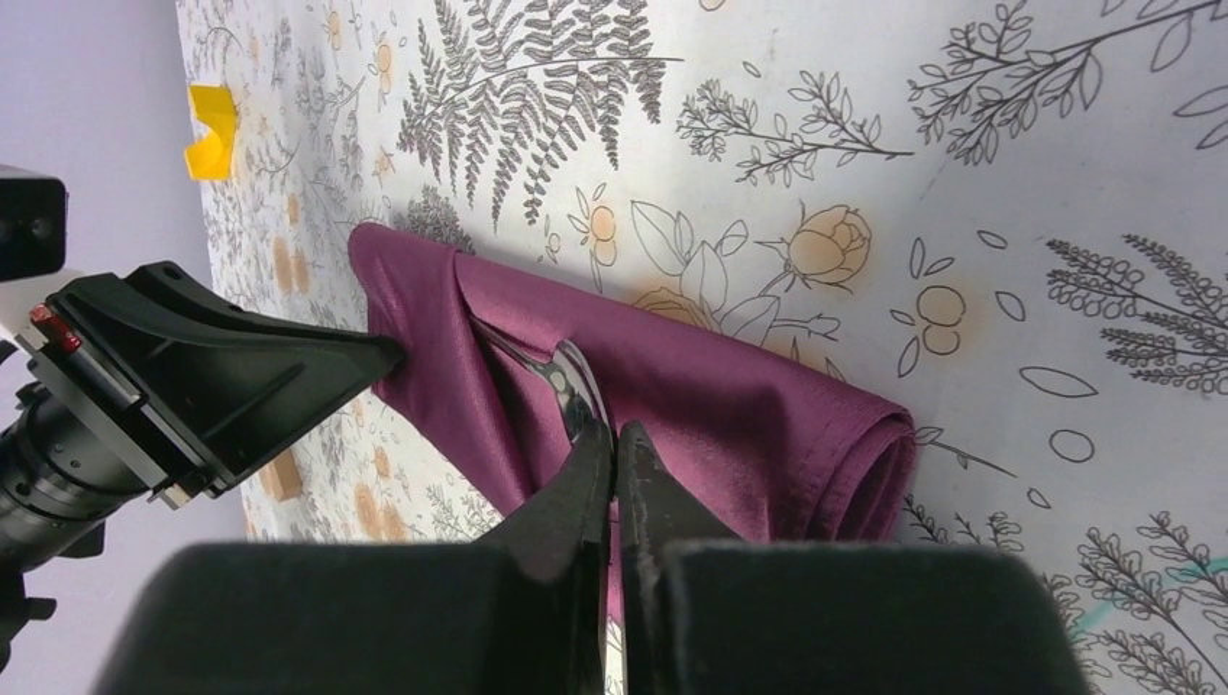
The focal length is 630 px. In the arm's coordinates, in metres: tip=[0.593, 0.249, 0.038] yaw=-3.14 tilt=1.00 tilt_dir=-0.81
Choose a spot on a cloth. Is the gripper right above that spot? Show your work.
Cloth: at (787, 448)
Going straight down, the gripper lands at: (666, 415)
Error right in the picture: about 0.036 m
Error up in the picture: about 0.002 m
Picture right, in the arm's axes = (cos(yaw), sin(yaw)) = (cos(-3.14), sin(-3.14)) = (-1.000, -0.002)
Picture up, in the arm's axes = (-sin(yaw), cos(yaw)) = (0.002, -1.000)
Move = error right * picture right + error up * picture up = 0.036 * (-1.000, -0.002) + 0.002 * (0.002, -1.000) = (-0.036, -0.002) m
New position = tip + move = (0.593, 0.249) + (-0.036, -0.002) = (0.557, 0.247) m
Distance to move = sqrt((-0.036)^2 + (-0.002)^2) = 0.036 m
Lined up (within 0.02 m)? 0.036 >= 0.02, so no
